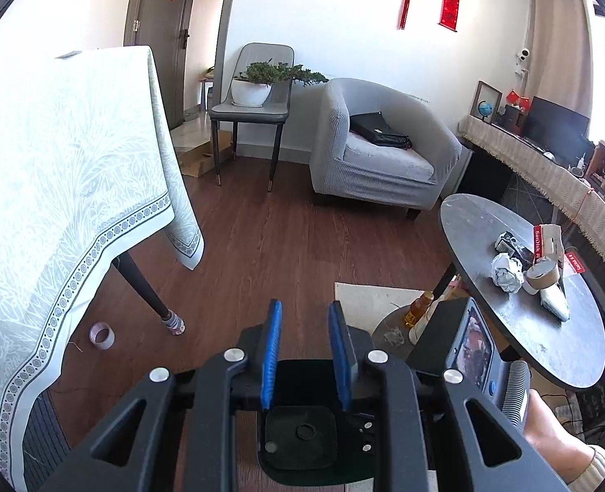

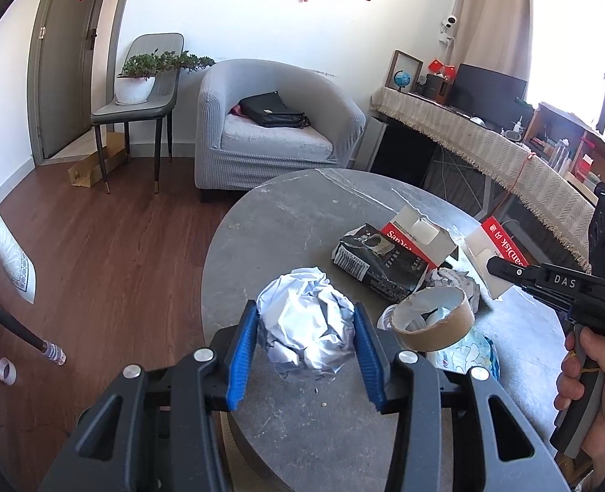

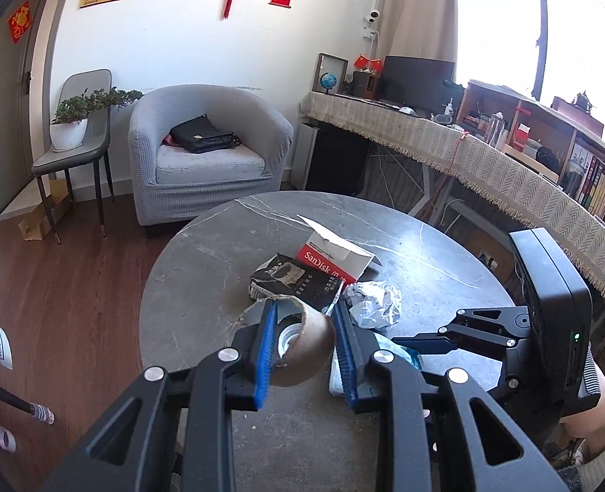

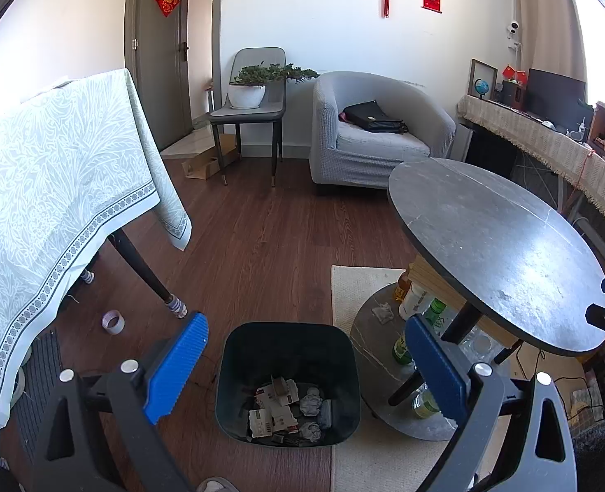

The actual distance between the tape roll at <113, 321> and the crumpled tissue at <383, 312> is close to 89.0 centimetres.
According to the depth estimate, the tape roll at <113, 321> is 67.9 centimetres from the camera.
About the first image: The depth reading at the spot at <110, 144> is 23.1 centimetres.
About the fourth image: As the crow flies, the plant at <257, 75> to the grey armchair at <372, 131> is 67.3 centimetres.
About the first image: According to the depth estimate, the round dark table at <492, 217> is 41.3 centimetres from the camera.
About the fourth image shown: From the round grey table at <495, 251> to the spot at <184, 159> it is 211.1 centimetres.
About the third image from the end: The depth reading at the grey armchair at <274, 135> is 97.3 centimetres.
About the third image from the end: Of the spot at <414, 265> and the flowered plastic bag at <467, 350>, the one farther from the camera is the spot at <414, 265>.
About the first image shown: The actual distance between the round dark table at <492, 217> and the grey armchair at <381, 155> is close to 76.3 centimetres.
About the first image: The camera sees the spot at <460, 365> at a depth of 12.0 centimetres.
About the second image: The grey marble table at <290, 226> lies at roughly 24.4 centimetres from the camera.
